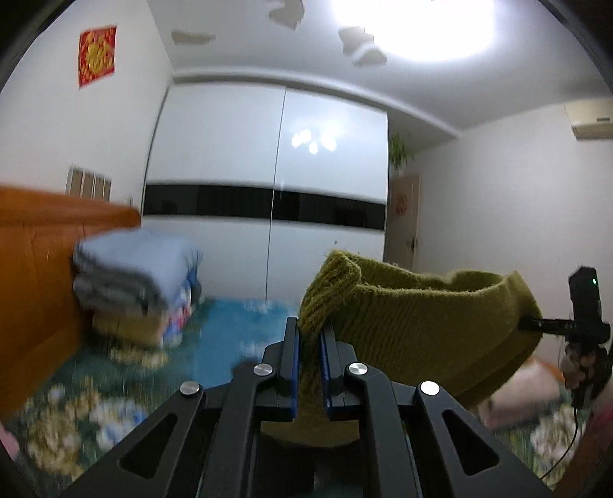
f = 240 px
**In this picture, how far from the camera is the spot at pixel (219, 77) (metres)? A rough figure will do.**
roughly 1.5m

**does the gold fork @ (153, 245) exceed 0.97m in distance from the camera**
gold fork not visible

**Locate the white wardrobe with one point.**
(267, 173)

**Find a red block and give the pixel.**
not visible

